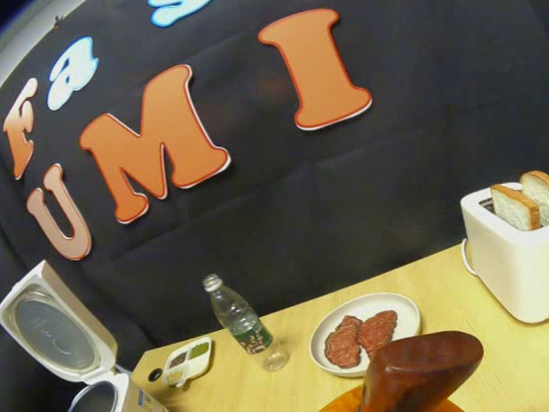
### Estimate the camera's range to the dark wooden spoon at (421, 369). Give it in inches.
~2.5 inches.

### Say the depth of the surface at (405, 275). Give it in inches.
~23.6 inches.

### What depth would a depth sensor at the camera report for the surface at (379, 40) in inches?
~21.4 inches.

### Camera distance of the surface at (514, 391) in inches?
~8.6 inches.

